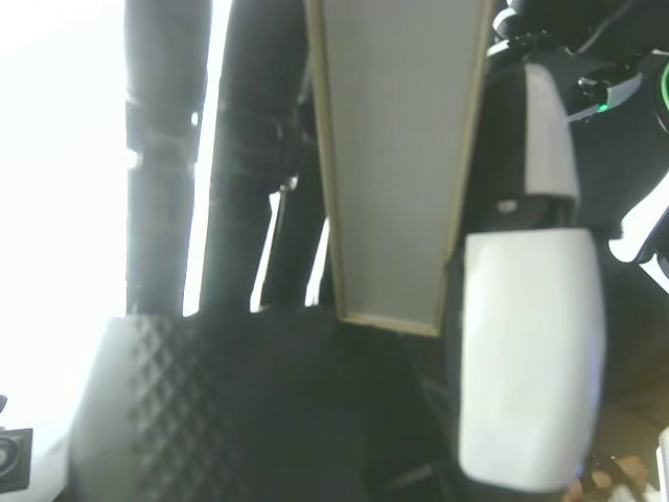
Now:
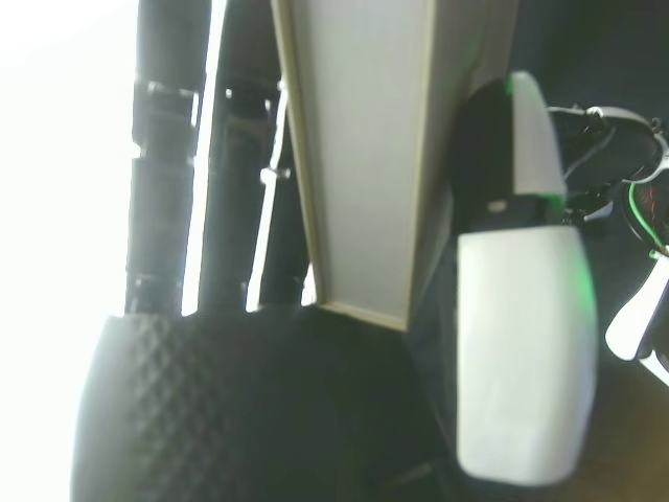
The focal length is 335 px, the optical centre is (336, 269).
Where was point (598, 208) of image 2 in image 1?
[627, 80]
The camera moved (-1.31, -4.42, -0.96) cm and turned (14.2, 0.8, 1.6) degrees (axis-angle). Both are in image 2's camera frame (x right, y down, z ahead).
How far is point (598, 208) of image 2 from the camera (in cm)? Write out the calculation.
Match in image 1: (627, 80)
Lens distortion: too large to triangulate
Estimated depth ≈ 34.9 cm
